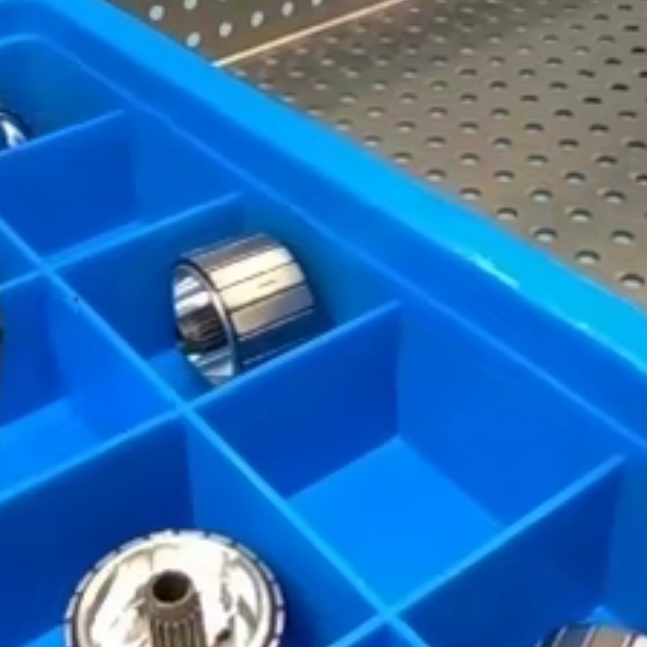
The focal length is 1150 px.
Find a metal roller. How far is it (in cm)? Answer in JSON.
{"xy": [241, 290], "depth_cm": 24.1}
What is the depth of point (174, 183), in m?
0.294
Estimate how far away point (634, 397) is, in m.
0.183
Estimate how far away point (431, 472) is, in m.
0.234
